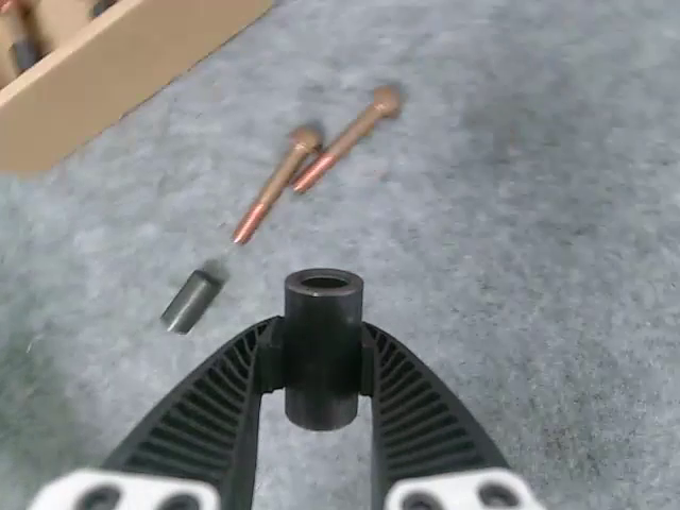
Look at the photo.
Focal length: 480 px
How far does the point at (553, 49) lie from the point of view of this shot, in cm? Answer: 26.1 cm
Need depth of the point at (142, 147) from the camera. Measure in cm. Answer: 29.0 cm
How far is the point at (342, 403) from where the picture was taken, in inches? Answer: 4.8 in
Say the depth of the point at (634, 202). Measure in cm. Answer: 25.6 cm
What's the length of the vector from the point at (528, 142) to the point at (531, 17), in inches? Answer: 2.7 in
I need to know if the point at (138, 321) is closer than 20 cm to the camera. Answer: no
